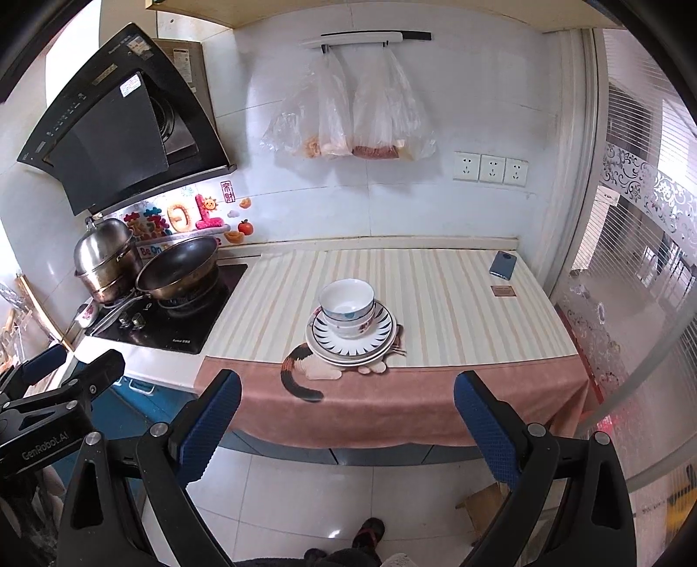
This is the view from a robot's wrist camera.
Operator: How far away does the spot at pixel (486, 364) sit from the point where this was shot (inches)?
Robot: 20.6in
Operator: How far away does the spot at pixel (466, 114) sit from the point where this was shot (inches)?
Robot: 22.7in
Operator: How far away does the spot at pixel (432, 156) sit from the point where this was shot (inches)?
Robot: 26.8in
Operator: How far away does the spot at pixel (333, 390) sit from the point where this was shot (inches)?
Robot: 20.6in
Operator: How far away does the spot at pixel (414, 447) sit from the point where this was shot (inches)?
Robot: 29.6in
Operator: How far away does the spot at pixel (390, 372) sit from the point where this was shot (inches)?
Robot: 21.4in
